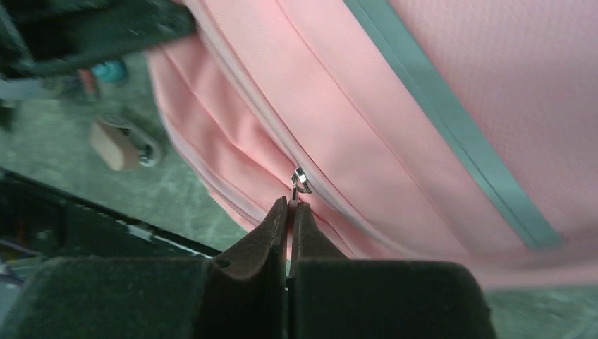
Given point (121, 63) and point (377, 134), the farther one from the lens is point (121, 63).
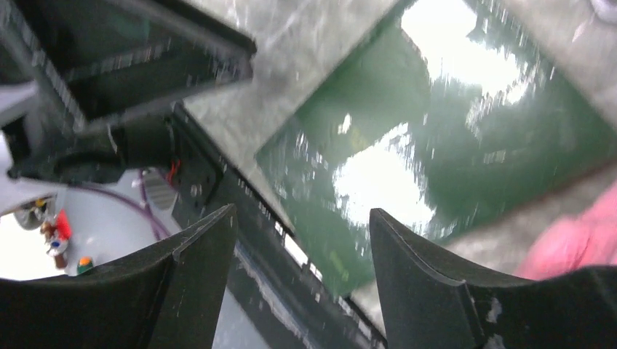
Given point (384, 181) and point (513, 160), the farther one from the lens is point (384, 181).
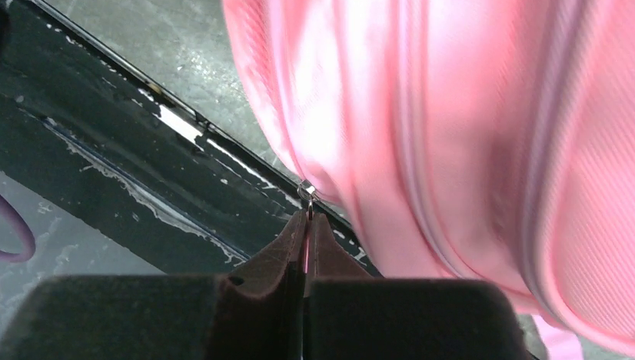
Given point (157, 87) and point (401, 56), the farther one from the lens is point (157, 87).
